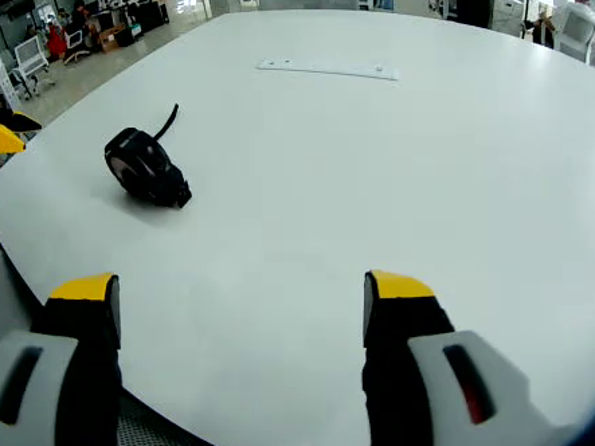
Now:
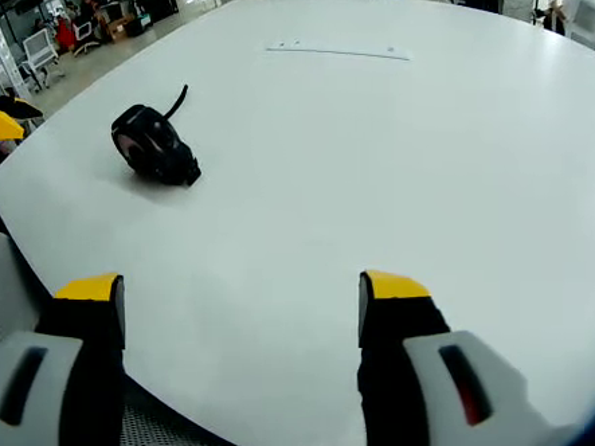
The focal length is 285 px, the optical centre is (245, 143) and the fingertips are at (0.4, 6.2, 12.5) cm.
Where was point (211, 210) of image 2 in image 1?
[206, 227]
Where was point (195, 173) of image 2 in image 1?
[186, 196]
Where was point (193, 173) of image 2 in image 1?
[184, 195]
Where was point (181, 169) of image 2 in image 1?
[173, 192]
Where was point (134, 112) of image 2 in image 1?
[127, 135]
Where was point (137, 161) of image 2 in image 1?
[130, 184]
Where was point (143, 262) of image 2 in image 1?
[138, 277]
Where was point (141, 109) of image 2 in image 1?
[133, 133]
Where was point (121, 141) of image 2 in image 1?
[114, 164]
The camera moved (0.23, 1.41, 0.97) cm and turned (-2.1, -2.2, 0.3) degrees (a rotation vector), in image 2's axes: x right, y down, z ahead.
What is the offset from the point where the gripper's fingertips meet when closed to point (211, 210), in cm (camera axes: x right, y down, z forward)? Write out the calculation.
Same point in image 1: (206, 227)
Lens distortion: small
With the camera's turn undone = (206, 227) rotated by (2.1, 2.2, -0.3) degrees = (218, 216)
Disparity in x = 218 - 211 = 7 px, too small to triangulate
Depth by eye ≈ 28.1 cm
Right of the camera ≈ -3.4 cm
Down from the camera ≈ 6.8 cm
From the fingertips = (right, down, depth) - fingertips = (-3.4, 6.8, 28.1) - (0.4, 6.2, 12.5) = (-3.8, 0.6, 15.6) cm
If I closed now, would that point be between the fingertips? no
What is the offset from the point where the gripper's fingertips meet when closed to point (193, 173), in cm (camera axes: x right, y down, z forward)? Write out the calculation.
Same point in image 1: (184, 195)
Lens distortion: too large to triangulate
Depth by eye ≈ 31.3 cm
Right of the camera = (x - centre x) · depth / focal length = (193 - 245) · 31.3 / 285 = -5.7 cm
Down from the camera = (y - centre y) · depth / focal length = (173 - 143) · 31.3 / 285 = 3.3 cm
From the fingertips = (right, down, depth) - fingertips = (-5.7, 3.3, 31.3) - (0.4, 6.2, 12.5) = (-6.1, -2.9, 18.8) cm
If I closed now, would that point be between the fingertips? no
